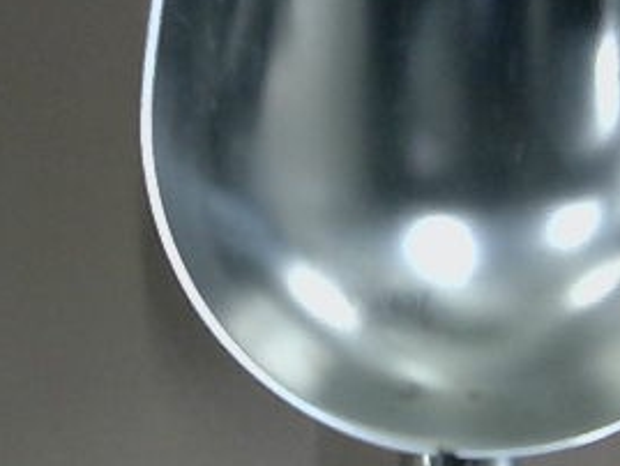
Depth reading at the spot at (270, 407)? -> about 8.5 inches
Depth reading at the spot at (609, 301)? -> about 6.7 inches
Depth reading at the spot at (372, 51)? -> about 6.6 inches
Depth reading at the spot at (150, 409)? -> about 8.4 inches
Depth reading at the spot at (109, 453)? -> about 8.5 inches
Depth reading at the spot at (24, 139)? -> about 7.7 inches
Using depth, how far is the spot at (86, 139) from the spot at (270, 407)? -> about 2.6 inches
